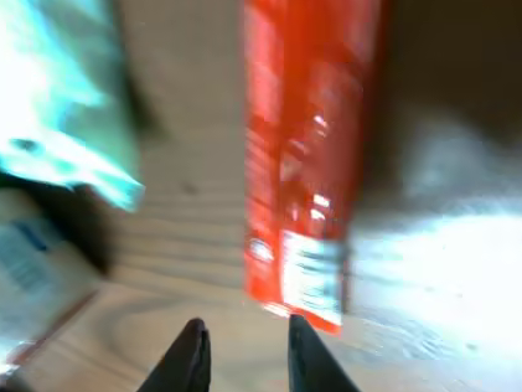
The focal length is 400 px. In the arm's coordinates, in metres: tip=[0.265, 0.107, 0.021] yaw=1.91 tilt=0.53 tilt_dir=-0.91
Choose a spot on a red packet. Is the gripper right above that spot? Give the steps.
Red packet: pixel (314, 20)
Spot straight below the gripper: (295, 267)
Error right in the image ≈ -0.002 m
Error up in the image ≈ 0.067 m
Image right, in the arm's axes = (cos(yaw), sin(yaw)) = (cos(1.91), sin(1.91)) = (-0.333, 0.943)
Image up, in the arm's axes = (-sin(yaw), cos(yaw)) = (-0.943, -0.333)
Move = error right × image right + error up × image up = -0.002 × (-0.333, 0.943) + 0.067 × (-0.943, -0.333) = (-0.063, -0.024) m
Goal = tip + move = (0.265, 0.107) + (-0.063, -0.024) = (0.202, 0.083) m
Length of the move = √((-0.063)² + (-0.024)²) = 0.067 m
Lined up (within 0.02 m)? 0.067 ≥ 0.02, so no
